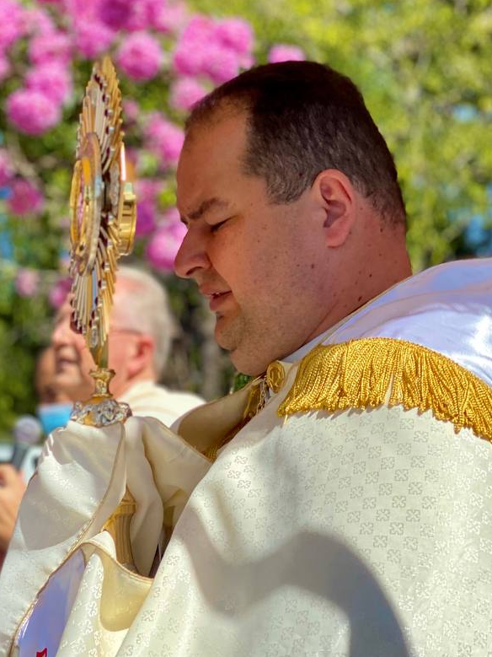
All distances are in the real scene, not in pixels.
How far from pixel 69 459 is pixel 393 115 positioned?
1172 centimetres

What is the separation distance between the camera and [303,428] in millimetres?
1923

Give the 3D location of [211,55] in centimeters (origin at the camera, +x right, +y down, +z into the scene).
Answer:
(-18, -145, 789)

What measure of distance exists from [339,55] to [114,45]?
5437 millimetres

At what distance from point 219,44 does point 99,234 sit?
5818 mm

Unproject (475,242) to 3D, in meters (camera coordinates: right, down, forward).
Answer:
(3.13, -1.17, 20.47)

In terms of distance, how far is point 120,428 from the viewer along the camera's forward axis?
7.09ft

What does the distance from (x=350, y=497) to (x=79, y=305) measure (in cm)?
69

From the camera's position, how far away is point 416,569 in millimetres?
1751

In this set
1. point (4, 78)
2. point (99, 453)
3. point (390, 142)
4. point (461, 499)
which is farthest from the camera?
point (390, 142)

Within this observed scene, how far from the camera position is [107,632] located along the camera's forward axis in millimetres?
1999

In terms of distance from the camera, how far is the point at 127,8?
786 centimetres

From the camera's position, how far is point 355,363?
76.6 inches

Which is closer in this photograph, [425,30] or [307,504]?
[307,504]

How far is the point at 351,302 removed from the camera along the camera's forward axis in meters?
2.22

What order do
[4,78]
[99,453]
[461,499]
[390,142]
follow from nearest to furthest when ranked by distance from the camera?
1. [461,499]
2. [99,453]
3. [4,78]
4. [390,142]

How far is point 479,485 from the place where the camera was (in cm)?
181

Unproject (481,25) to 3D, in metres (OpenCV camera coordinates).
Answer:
(2.26, -2.91, 14.41)

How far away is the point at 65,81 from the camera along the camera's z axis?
7.75 m

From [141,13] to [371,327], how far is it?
19.9ft

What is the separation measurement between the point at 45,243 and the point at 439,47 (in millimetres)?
4691

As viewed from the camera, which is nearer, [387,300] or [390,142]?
[387,300]
